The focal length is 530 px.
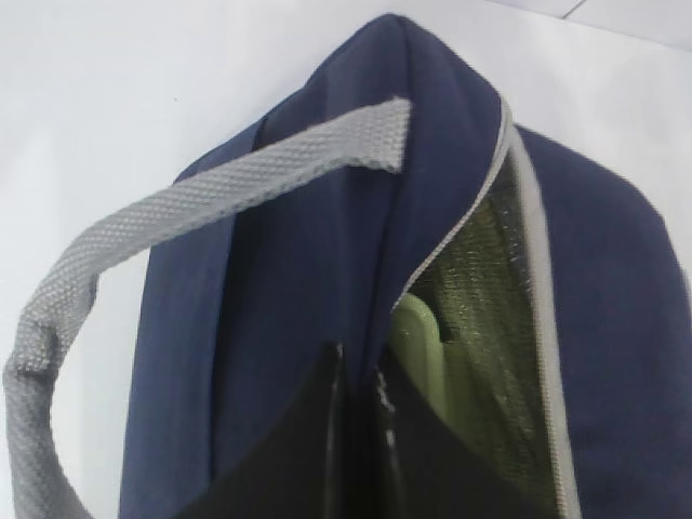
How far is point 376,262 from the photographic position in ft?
0.374

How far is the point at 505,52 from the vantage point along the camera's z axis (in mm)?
449

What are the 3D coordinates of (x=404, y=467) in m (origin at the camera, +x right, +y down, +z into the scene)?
(0.008, 0.030, 0.072)

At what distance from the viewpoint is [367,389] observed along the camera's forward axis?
3.84 inches

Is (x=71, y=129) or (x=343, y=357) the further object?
(x=71, y=129)

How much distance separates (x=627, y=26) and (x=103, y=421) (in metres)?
0.523

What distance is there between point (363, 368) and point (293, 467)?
3.3 centimetres

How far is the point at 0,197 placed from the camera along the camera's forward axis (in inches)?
11.36

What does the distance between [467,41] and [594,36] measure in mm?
140

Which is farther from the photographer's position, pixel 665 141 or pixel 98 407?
pixel 665 141

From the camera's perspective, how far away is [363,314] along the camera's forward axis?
110mm

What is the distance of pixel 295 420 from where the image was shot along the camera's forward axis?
0.277ft

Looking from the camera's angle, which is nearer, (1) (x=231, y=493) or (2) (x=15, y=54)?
(1) (x=231, y=493)

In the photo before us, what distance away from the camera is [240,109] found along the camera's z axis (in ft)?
1.163

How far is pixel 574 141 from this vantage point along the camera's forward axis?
1.479ft

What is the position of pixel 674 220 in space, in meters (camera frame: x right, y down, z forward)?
(0.286, -0.019, 0.467)

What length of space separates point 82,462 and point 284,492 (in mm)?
257

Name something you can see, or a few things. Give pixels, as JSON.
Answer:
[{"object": "lunch box", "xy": [421, 346]}]
